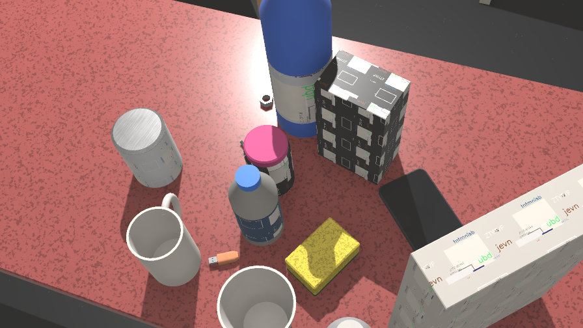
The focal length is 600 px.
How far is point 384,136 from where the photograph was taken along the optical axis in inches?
29.27

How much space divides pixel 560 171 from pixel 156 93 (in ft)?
2.051

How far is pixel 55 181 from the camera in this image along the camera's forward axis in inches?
35.42

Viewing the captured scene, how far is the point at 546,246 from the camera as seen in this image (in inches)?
19.38

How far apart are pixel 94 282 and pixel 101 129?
25.0 centimetres

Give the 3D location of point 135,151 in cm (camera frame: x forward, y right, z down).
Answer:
(78.7, -20.7, -1.6)

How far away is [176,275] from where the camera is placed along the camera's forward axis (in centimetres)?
77.5

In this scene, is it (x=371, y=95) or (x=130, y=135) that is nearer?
(x=371, y=95)

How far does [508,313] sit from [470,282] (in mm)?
299

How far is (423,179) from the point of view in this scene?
0.849 metres

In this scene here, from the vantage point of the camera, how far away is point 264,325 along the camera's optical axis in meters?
0.772

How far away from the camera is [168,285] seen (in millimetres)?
807

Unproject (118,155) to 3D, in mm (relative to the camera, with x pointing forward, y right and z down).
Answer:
(913, -266, -12)

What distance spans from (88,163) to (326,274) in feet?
1.347

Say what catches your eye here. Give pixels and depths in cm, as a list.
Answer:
- box [360,115]: 72.8 cm
- bottle [256,205]: 72.6 cm
- nut [266,103]: 92.7 cm
- jar [271,155]: 77.1 cm

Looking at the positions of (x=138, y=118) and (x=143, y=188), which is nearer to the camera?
(x=138, y=118)

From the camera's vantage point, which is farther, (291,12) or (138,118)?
(138,118)

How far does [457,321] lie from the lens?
56.8cm
